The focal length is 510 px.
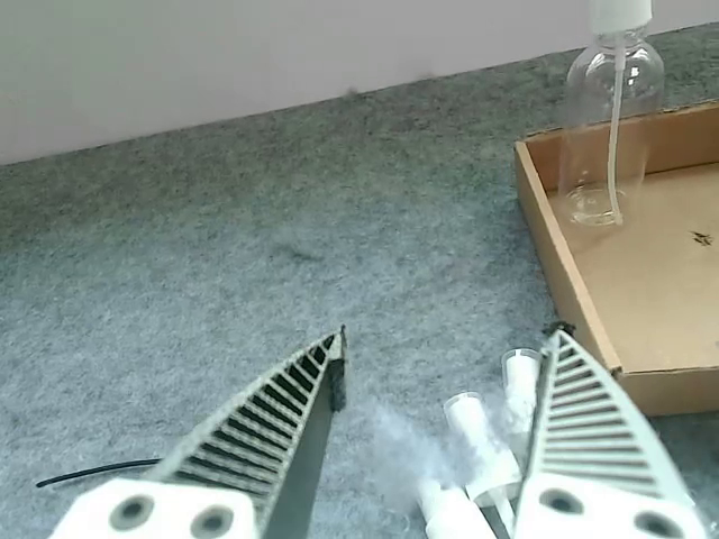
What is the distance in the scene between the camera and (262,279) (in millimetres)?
313

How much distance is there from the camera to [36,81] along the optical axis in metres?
0.429

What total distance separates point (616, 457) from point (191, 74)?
0.437m

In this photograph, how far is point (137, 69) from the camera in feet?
1.390

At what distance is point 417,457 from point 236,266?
0.558 ft

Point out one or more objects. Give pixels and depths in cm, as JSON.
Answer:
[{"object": "loose white spray tops", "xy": [472, 432], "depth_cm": 20.7}]

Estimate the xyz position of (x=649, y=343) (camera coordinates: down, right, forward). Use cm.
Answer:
(3.3, 13.2, 23.2)

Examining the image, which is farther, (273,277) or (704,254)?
(273,277)

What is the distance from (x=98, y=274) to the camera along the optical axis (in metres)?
0.350

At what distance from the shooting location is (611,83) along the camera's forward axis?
0.227m

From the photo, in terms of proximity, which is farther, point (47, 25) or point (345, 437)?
point (47, 25)

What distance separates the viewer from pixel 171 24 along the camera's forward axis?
0.397 m

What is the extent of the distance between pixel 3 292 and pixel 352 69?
0.314 metres

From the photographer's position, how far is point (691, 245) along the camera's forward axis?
0.263m

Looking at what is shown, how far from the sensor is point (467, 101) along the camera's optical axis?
397 mm

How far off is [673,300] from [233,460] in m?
0.233

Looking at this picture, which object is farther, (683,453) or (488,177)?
(488,177)

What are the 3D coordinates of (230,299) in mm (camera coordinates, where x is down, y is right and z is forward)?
(18, -78, 307)
